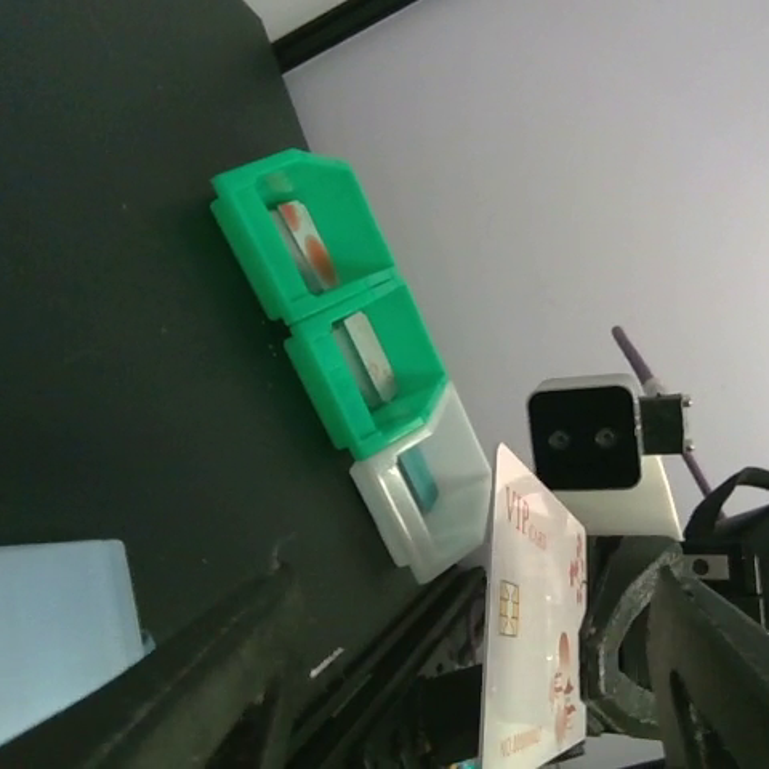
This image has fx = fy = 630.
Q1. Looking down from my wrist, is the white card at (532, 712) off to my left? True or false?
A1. False

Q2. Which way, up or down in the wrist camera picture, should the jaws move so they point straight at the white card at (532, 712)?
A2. down

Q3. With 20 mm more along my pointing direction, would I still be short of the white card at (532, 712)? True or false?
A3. False

